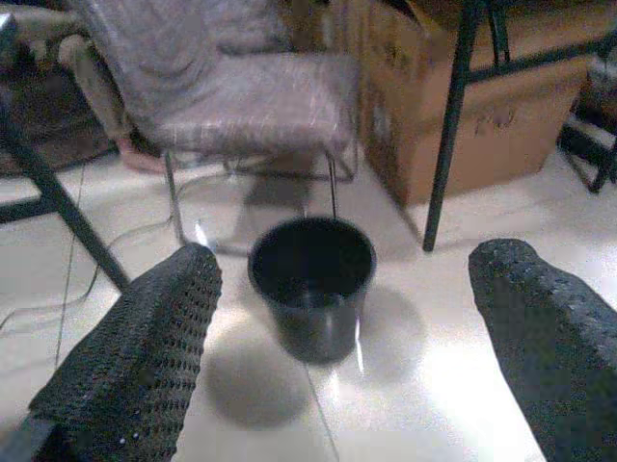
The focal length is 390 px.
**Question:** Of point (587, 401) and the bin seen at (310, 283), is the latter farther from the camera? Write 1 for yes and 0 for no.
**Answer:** 1

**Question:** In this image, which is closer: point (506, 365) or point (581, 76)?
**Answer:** Pretty sure it's point (506, 365).

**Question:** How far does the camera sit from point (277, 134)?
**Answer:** I'd estimate 0.732 m.

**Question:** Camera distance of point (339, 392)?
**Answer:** It's about 0.782 m away.

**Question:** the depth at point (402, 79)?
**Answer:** Around 0.921 m.

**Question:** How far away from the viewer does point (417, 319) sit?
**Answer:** Point (417, 319) sits about 0.872 m away.

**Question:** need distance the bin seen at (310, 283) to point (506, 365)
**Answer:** Somewhere around 0.816 m.

